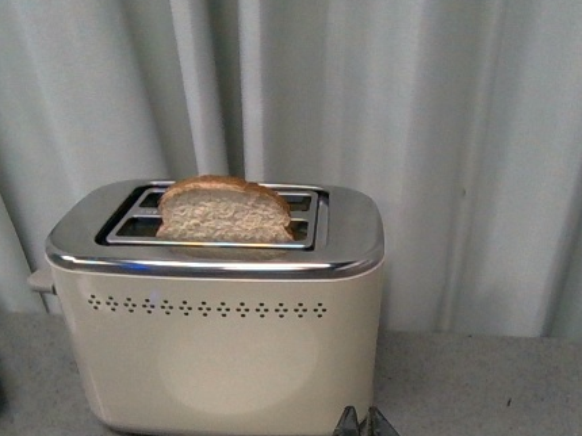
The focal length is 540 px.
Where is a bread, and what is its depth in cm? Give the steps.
Pixel: (203, 209)
Endpoints: (159, 207), (289, 210)
Apparent size = √((289 − 159)² + (210 − 207)²) = 130 px
Actual size ≈ 9.0 cm
Depth = focal length × actual size ÷ apparent size = 540 × 9.0 ÷ 130 = 37.4 cm
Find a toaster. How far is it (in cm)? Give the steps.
Pixel: (207, 341)
Endpoints: (62, 309), (378, 318)
Apparent size = √((378 − 62)² + (318 − 309)²) = 316 px
Actual size ≈ 23.5 cm
Depth = focal length × actual size ÷ apparent size = 540 × 23.5 ÷ 316 = 40.2 cm
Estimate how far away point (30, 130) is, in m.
0.552
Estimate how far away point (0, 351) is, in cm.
58.0
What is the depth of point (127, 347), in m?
0.402
